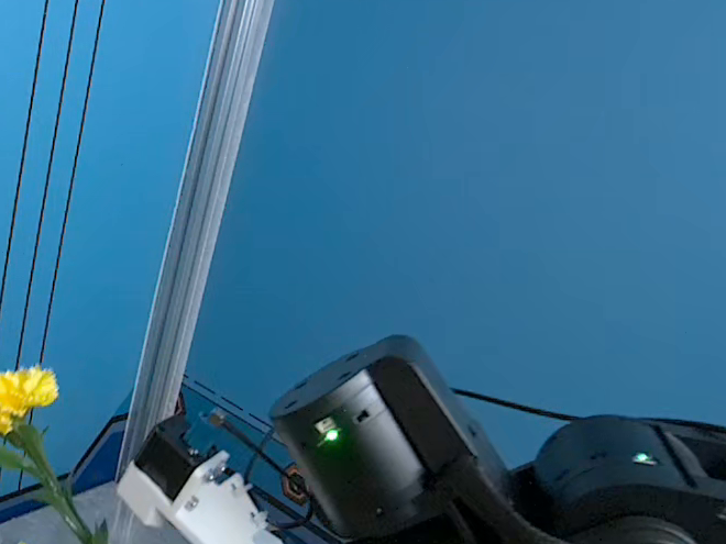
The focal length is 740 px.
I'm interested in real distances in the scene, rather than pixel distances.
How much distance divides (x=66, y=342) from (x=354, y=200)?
0.349 m

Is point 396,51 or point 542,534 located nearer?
point 542,534

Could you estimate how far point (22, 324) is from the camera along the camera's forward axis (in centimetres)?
72.1

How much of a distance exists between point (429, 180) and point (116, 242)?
33.4 centimetres

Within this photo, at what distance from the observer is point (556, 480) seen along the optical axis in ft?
1.157

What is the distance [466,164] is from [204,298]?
341 mm

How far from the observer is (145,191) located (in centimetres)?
82.9

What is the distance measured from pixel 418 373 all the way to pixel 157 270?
631 mm

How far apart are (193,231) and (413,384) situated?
0.608 meters

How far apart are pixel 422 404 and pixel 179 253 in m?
0.620

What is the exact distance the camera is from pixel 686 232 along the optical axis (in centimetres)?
71.7

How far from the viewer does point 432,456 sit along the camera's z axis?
1.080 ft

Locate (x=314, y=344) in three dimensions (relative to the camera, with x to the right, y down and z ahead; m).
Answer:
(-0.060, 0.077, 0.865)

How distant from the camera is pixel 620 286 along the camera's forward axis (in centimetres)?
73.8

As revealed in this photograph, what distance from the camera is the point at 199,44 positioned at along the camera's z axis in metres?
0.831

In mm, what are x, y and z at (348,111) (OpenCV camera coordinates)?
(-24, -158, 829)

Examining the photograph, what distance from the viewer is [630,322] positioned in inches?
29.04

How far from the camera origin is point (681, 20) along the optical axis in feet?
2.330

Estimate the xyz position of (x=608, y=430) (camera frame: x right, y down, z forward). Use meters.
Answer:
(0.096, 0.064, 0.373)

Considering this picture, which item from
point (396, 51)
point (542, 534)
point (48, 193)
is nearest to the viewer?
point (542, 534)

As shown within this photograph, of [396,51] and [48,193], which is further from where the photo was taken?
[396,51]

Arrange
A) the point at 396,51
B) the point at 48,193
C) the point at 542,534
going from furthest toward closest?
the point at 396,51
the point at 48,193
the point at 542,534
